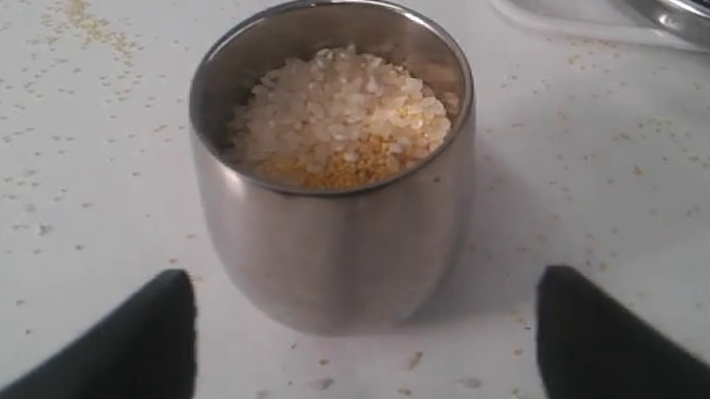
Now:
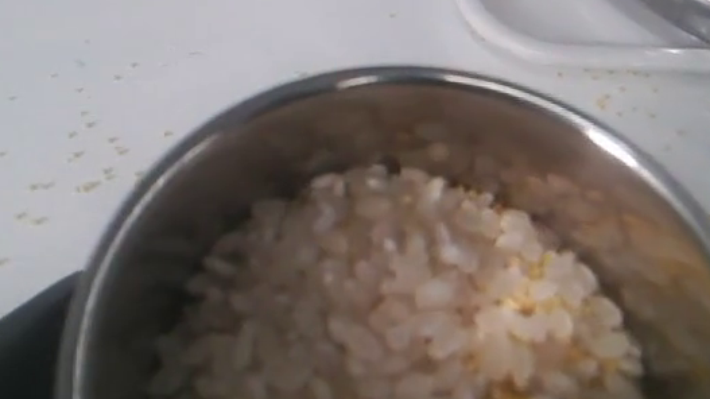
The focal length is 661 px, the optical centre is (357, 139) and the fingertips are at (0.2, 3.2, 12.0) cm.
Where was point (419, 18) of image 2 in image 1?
out of view
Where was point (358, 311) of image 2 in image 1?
[320, 101]
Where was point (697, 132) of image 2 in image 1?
[635, 85]
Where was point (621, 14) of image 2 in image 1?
[611, 6]
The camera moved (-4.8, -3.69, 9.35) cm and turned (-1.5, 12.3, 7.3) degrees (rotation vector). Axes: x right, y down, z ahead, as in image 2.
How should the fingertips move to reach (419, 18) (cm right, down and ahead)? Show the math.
Match in image 1: out of view, so can't triangulate
Depth by eye ≈ 21.2 cm
Right of the camera = (x - centre x) × depth / focal length = (419 - 357) × 21.2 / 661 = 2.0 cm
Down from the camera = (y - centre y) × depth / focal length = (18 - 139) × 21.2 / 661 = -3.9 cm
From the fingertips = (right, down, depth) - fingertips = (2.0, -3.9, 21.2) - (0.2, 3.2, 12.0) = (1.8, -7.1, 9.2) cm
Is that point where the fingertips would close? no
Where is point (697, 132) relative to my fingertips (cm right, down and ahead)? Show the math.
Match in image 1: (635, 85)
Lens distortion: small
With the camera's turn undone = (635, 85) rotated by (1.5, -12.3, -7.3) degrees = (471, 47)
Disparity in x = 471 - 697 = -226 px
Pixels from centre = 471 - 357 = 114 px
Depth = (focal length × move right - pixels from centre × move ahead) / disparity = (661 × (-4.8) - 114 × 9.35) / (-226) = (-3172.8 - 1065.9) / (-226) = -4238.7 / (-226) = 18.8 cm
Right of the camera = (x - centre x) × depth / focal length = (697 - 357) × 18.8 / 661 = 9.7 cm
Down from the camera = (y - centre y) × depth / focal length = (132 - 139) × 18.8 / 661 = -0.2 cm
From the fingertips = (right, down, depth) - fingertips = (9.7, -0.2, 18.8) - (0.2, 3.2, 12.0) = (9.5, -3.4, 6.8) cm
Is that point where the fingertips would close? no
